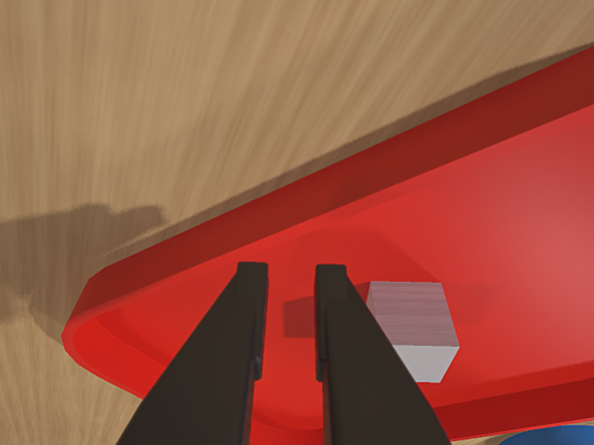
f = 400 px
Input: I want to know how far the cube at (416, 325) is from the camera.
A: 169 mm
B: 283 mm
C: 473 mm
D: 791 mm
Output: A
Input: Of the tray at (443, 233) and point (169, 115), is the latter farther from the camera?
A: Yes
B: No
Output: B
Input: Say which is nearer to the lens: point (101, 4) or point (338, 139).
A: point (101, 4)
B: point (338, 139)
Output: A
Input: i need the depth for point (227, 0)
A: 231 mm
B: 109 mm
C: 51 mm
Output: B
